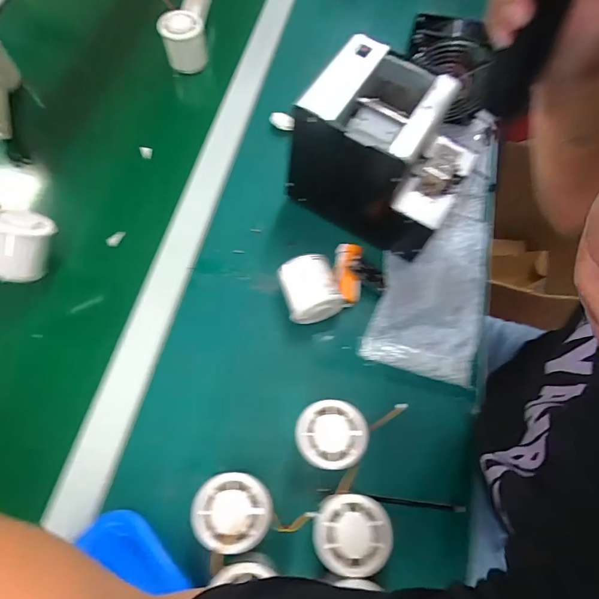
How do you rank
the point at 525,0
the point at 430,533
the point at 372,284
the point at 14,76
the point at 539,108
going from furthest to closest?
the point at 14,76
the point at 372,284
the point at 430,533
the point at 539,108
the point at 525,0

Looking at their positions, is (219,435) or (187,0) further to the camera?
(187,0)

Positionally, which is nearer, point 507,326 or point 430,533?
point 430,533

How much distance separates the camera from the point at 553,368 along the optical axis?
328mm

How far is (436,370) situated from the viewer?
43.4cm

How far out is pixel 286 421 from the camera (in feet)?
1.31

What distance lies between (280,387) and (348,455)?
10.5cm

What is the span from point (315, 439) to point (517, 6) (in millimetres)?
342

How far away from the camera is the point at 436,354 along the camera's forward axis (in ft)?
1.44

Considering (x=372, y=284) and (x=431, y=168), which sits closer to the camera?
(x=431, y=168)

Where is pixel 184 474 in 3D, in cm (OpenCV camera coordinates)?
(-11.1, 17.0, 37.9)

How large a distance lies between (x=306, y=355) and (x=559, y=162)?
303 mm

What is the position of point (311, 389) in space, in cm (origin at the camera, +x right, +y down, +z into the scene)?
(1.3, 9.6, 41.9)

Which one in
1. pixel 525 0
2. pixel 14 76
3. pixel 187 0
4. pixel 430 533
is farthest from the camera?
pixel 187 0

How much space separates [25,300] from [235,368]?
28.8 centimetres

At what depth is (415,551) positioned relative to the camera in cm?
36.5

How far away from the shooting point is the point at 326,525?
1.059 ft

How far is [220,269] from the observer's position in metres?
0.46

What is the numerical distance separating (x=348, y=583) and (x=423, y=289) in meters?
0.29

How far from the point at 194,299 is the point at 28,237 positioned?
17.0 cm

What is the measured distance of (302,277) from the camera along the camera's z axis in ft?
1.35

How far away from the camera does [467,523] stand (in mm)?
374

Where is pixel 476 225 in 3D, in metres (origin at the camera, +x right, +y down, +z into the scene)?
(0.228, -0.095, 0.505)
